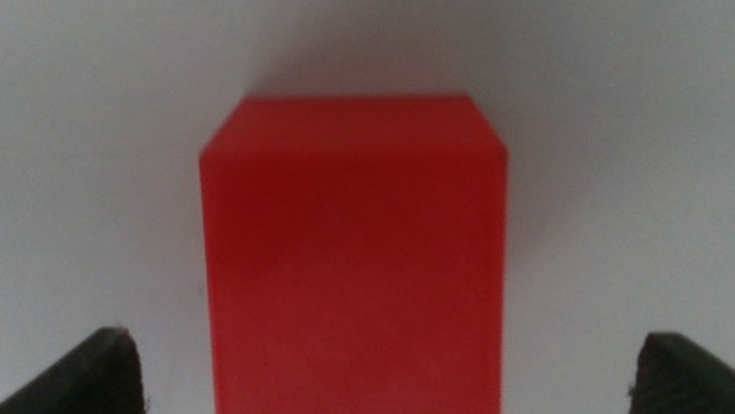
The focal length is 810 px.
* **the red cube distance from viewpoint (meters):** 0.139
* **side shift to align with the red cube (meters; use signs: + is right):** -0.004
